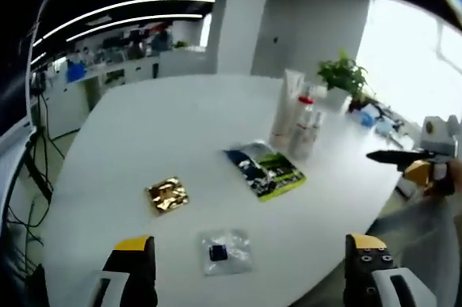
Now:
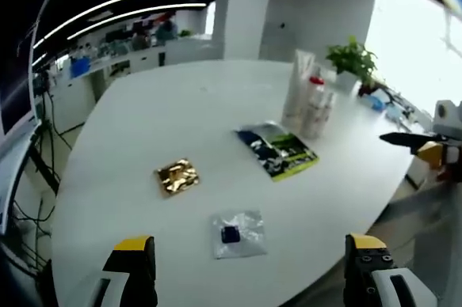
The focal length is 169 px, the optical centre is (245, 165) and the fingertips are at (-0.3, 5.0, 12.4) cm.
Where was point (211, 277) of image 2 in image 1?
[201, 292]
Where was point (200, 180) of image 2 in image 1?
[189, 200]
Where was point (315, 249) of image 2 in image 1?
[302, 266]
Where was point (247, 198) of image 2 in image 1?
[235, 217]
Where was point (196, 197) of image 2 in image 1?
[186, 215]
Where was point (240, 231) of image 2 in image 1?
[227, 250]
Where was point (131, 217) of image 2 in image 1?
[122, 233]
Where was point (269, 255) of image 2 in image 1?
[257, 271]
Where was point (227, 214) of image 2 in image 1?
[216, 233]
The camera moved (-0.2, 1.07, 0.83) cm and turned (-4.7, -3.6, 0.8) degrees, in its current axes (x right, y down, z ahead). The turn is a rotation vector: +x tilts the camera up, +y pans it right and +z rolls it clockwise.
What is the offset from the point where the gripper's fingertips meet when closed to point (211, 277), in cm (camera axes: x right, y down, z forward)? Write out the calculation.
Match in image 1: (201, 292)
Lens distortion: too large to triangulate
Depth ~ 15.6 cm
Right of the camera ~ -3.8 cm
Down from the camera ~ 12.5 cm
Offset = (right, down, depth) - fingertips = (-3.8, 12.5, 15.6) - (-0.3, 5.0, 12.4) = (-3.5, 7.5, 3.2) cm
Is that point where the fingertips would close? no
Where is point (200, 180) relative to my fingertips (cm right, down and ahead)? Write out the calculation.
Match in image 1: (189, 200)
Lens distortion: small
With the camera's turn undone = (189, 200) rotated by (4.7, 3.6, -0.8) degrees = (202, 186)
Parallax in y = 186 - 180 = 6 px, too small to triangulate
Depth ~ 25.2 cm
Right of the camera ~ -7.0 cm
Down from the camera ~ 2.3 cm
Offset = (right, down, depth) - fingertips = (-7.0, 2.3, 25.2) - (-0.3, 5.0, 12.4) = (-6.7, -2.7, 12.8) cm
Is that point where the fingertips would close? no
